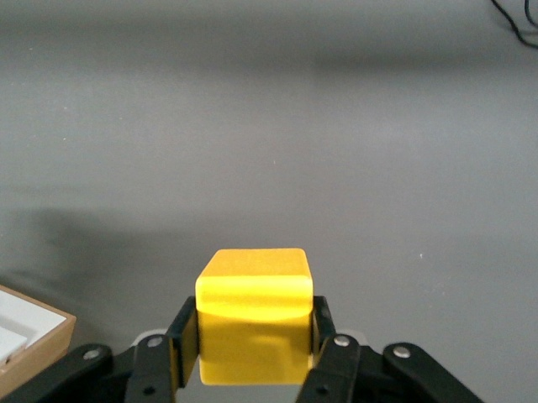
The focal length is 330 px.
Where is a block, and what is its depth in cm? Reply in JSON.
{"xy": [254, 315], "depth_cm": 14.0}
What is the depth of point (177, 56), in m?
0.55
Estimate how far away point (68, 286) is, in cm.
66.4
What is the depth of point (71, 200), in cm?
62.3
